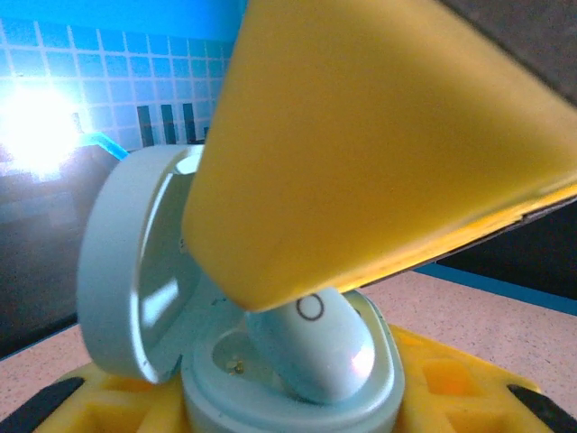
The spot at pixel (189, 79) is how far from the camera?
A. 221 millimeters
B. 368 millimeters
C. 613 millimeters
C

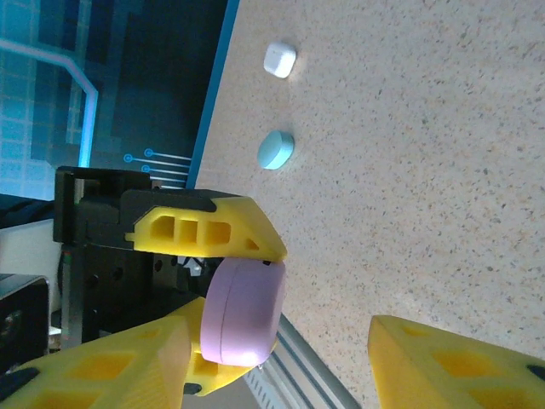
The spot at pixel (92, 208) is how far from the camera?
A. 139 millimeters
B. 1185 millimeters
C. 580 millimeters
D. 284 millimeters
A

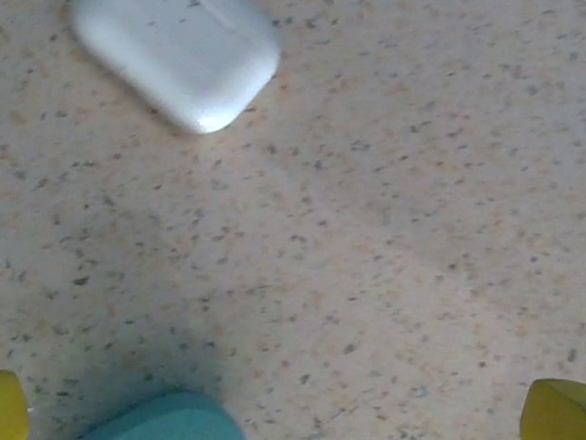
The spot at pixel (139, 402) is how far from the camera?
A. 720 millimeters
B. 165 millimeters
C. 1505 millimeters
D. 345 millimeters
B

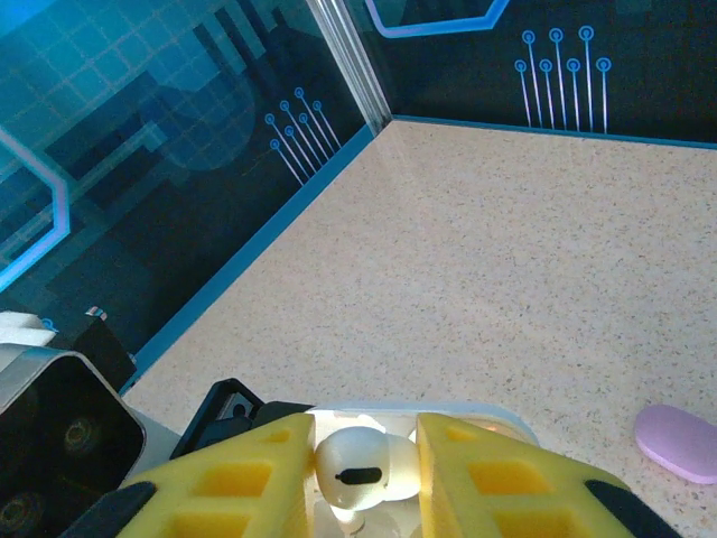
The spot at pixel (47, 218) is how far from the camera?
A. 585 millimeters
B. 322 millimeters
A

